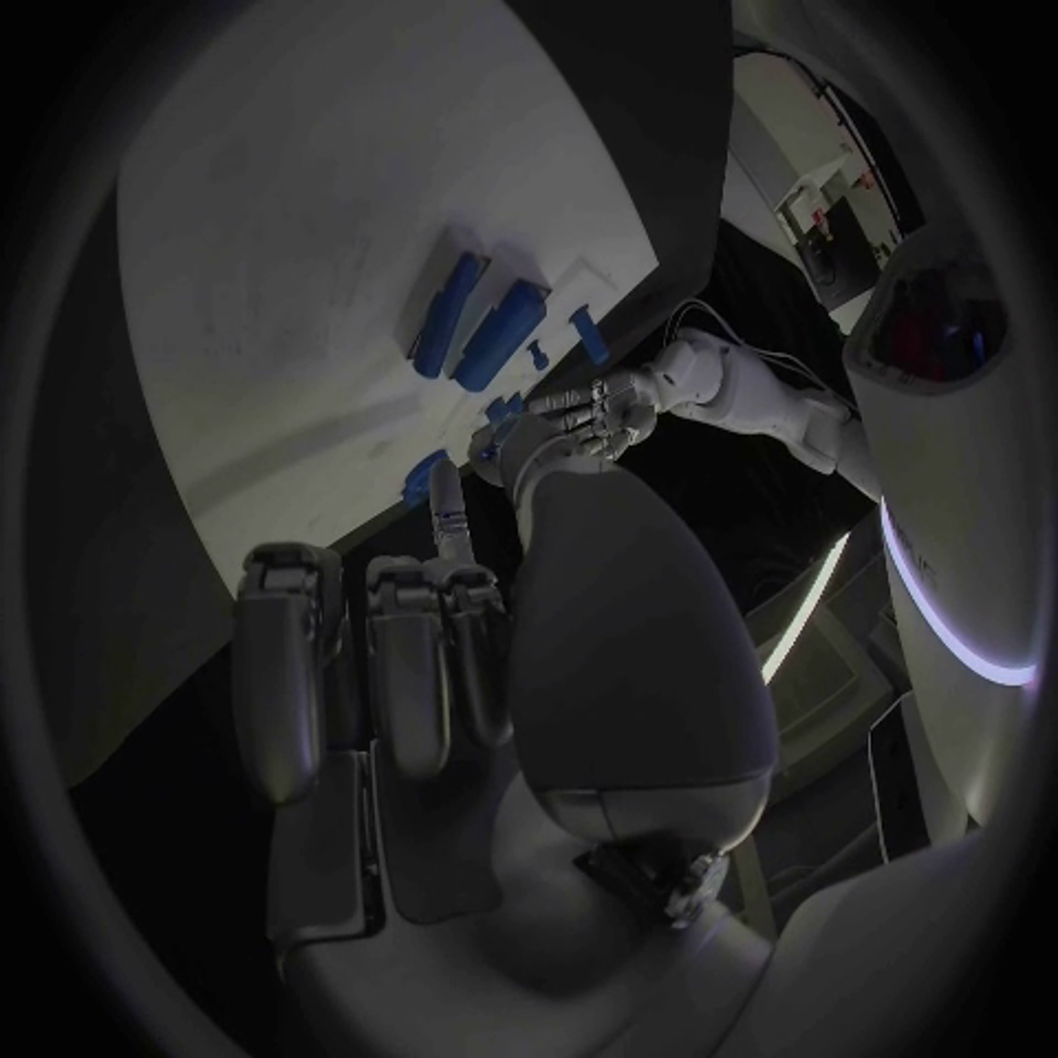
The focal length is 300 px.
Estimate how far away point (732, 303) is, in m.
0.91
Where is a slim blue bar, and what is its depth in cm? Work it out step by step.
Pixel: (505, 329)
Edges: (461, 382), (538, 289)
Size in pixels = √((538 − 461)² + (382 − 289)²) = 121 px
True size ≈ 6.1 cm
Depth = focal length × true size ÷ size in pixels = 300 × 6.1 ÷ 121 = 15.1 cm
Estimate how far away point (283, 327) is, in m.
0.08
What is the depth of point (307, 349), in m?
0.09
